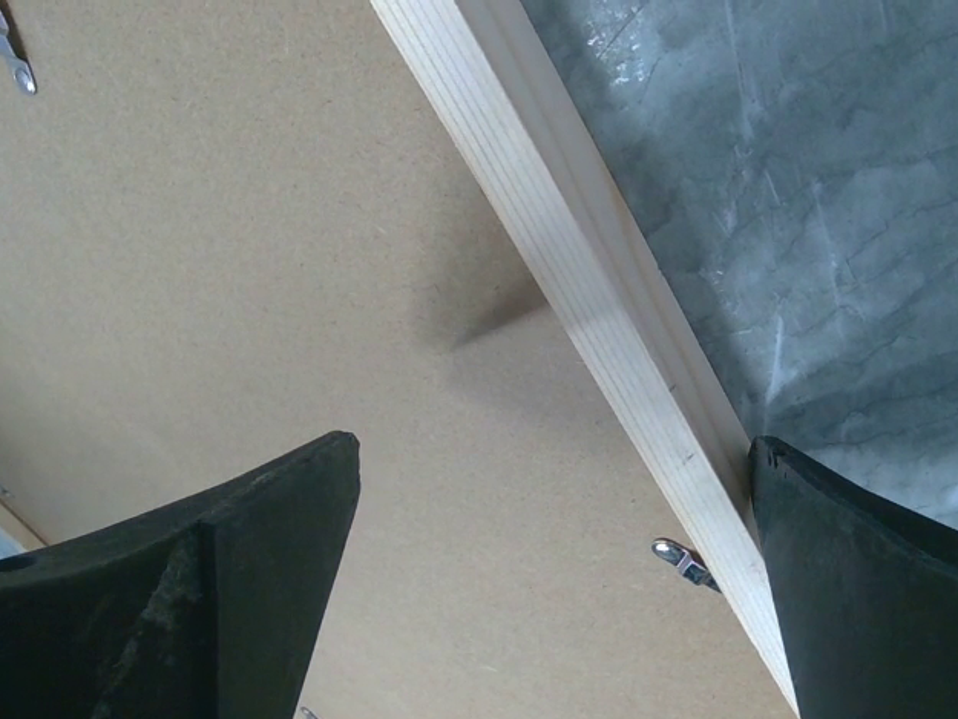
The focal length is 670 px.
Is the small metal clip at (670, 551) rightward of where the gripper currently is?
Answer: yes
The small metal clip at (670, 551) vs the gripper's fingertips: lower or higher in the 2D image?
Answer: In the 2D image, the small metal clip at (670, 551) appears lower than the gripper's fingertips.
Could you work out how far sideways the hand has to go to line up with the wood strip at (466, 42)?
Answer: About 14 millimeters left, I think.
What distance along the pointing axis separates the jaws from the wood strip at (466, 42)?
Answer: Estimated 38 millimeters.
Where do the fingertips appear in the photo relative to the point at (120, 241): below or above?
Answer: The fingertips appear below the point at (120, 241) in the photo.
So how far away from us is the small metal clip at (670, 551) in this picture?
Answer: 179 millimeters or so.
